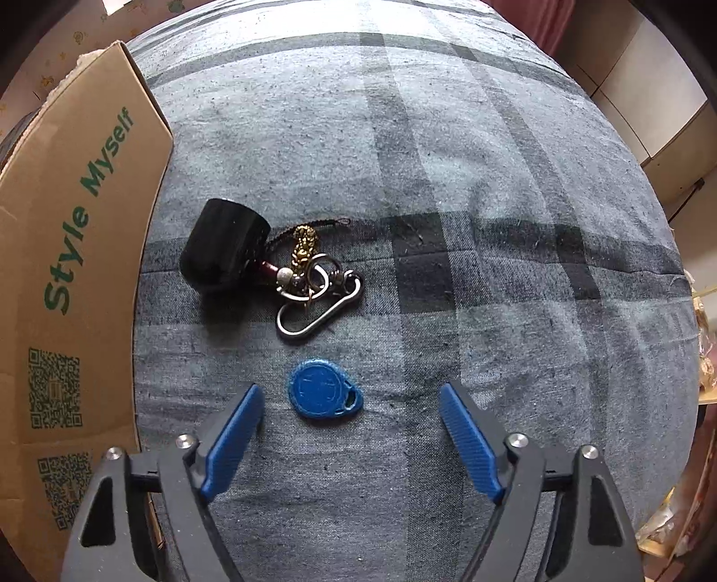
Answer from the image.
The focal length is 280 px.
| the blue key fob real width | 30 mm. |
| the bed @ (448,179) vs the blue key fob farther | The bed. |
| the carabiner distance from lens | 129 mm. |
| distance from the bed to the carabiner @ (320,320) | 113 mm. |
